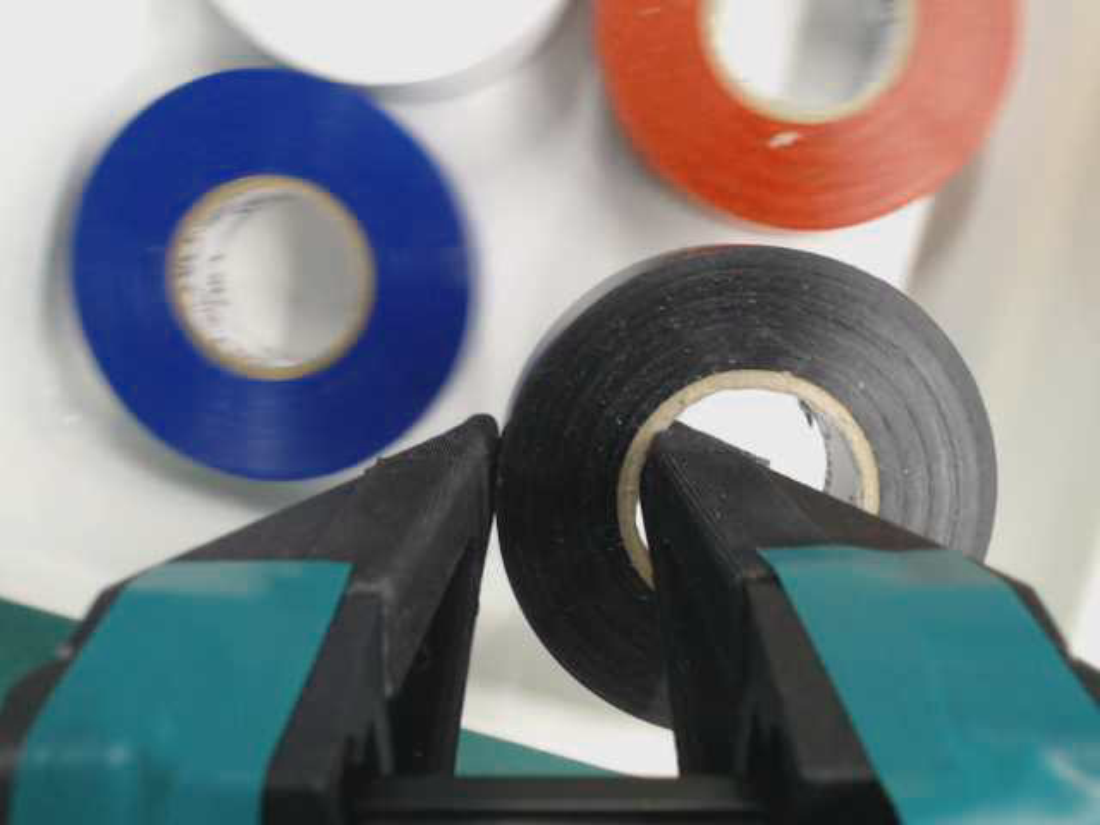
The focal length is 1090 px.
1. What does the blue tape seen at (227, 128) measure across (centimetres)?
7.4
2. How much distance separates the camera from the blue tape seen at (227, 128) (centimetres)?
19.6
